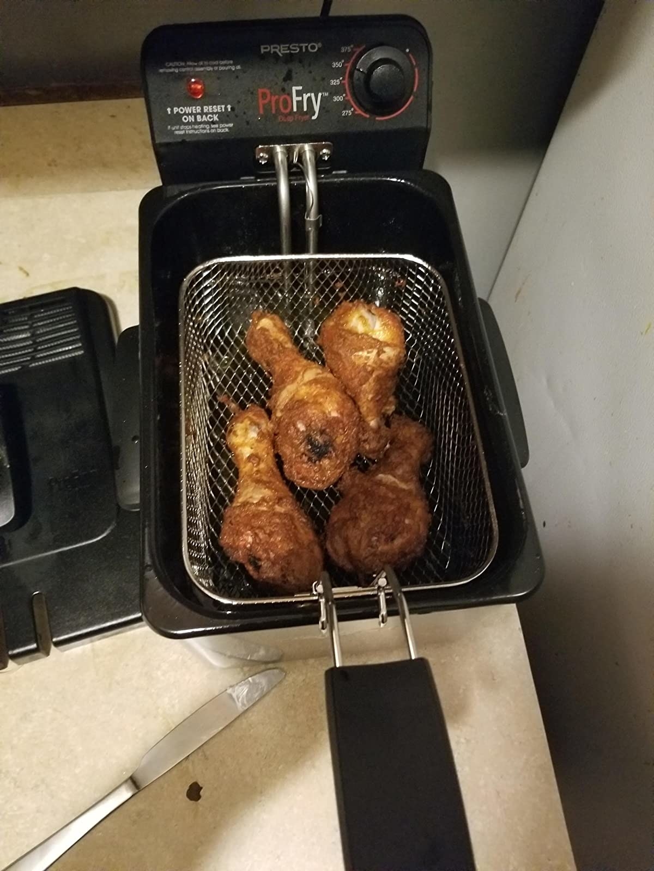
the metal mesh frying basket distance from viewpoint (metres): 0.589
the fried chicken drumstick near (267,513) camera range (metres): 0.493
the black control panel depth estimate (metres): 0.490
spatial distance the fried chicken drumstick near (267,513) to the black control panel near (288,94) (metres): 0.255
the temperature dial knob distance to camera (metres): 0.485
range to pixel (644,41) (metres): 0.525
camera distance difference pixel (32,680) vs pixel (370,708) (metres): 0.169
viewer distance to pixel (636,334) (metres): 0.524
